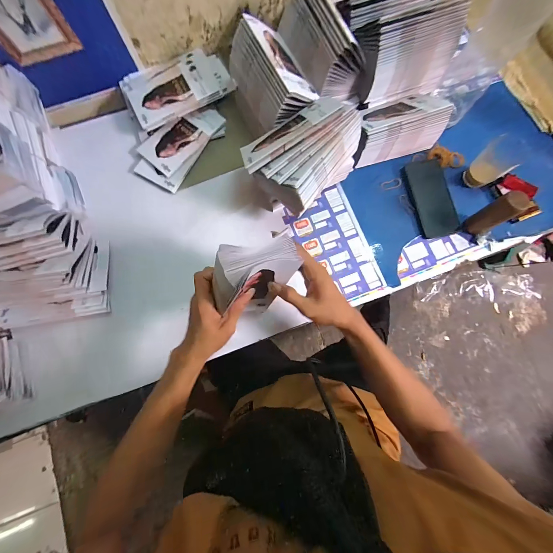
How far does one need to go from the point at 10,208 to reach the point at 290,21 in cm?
60.4

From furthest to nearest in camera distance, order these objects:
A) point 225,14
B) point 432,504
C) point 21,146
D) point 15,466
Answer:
point 15,466, point 225,14, point 21,146, point 432,504

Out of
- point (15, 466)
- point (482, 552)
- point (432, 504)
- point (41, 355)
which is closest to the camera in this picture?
point (482, 552)

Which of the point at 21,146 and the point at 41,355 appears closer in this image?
the point at 21,146

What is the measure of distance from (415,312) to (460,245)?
2.795 ft

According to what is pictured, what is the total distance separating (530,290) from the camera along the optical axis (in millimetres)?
1266

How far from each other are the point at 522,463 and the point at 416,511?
61.30 inches

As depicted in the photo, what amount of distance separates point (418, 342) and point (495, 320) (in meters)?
0.375

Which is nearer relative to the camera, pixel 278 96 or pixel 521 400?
pixel 278 96

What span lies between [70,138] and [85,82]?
0.513 ft

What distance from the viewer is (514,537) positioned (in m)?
0.192

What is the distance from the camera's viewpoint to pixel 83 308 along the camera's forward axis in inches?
18.36

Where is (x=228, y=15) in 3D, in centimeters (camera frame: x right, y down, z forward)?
(-10.3, -56.2, 55.5)

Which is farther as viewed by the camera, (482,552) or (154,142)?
(154,142)

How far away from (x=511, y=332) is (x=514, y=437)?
481mm

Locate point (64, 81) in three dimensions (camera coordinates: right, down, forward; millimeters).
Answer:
(-480, -442, 583)

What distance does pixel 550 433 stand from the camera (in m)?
1.220

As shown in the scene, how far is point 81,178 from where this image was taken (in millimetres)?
551

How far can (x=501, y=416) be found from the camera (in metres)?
1.221

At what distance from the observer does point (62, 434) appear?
117.9 centimetres

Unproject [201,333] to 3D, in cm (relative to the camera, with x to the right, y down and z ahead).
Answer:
(-10.2, 7.7, 35.0)

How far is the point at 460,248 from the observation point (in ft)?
1.713

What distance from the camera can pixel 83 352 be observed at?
1.660 ft
